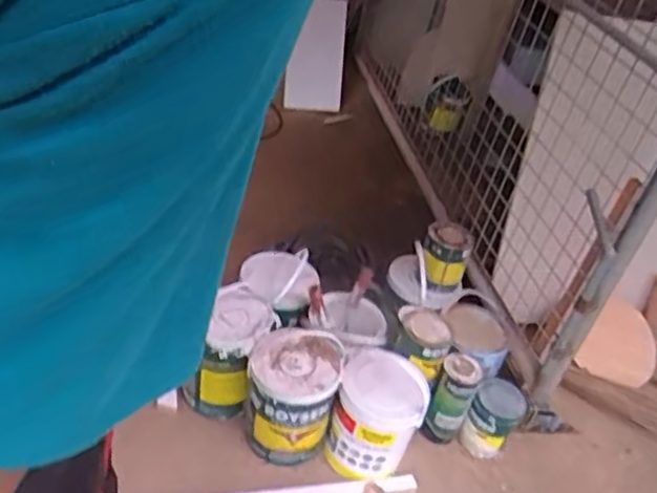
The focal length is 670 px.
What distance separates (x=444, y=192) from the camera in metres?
1.932

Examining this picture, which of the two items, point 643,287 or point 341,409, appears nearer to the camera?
point 341,409

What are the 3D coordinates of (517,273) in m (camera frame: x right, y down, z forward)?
(0.438, 0.062, 1.559)

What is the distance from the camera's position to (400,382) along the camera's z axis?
4.335ft

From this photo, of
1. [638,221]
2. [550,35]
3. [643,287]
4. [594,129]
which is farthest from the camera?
[643,287]

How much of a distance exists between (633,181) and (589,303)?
24.2 centimetres

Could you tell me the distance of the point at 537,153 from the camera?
151.1cm

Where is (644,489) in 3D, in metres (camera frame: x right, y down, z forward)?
(0.697, 0.535, 1.486)

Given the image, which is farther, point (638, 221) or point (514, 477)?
point (514, 477)

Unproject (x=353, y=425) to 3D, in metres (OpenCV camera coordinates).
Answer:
(0.047, 0.338, 1.274)

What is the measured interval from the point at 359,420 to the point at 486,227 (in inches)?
26.26

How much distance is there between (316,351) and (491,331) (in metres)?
0.418

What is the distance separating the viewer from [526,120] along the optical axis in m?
1.632

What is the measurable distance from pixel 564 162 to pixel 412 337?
1.600 feet

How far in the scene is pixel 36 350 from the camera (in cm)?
21.7

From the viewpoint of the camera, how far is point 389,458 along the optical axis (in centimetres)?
131.4

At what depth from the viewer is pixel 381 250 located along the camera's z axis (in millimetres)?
2136

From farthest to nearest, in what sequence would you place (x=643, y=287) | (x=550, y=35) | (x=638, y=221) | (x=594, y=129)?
(x=643, y=287)
(x=550, y=35)
(x=594, y=129)
(x=638, y=221)

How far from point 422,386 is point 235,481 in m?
0.415

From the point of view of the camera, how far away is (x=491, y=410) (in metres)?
1.400

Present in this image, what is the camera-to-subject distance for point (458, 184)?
6.152ft

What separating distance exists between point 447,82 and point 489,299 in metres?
0.765

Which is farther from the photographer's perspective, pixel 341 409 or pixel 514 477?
pixel 514 477
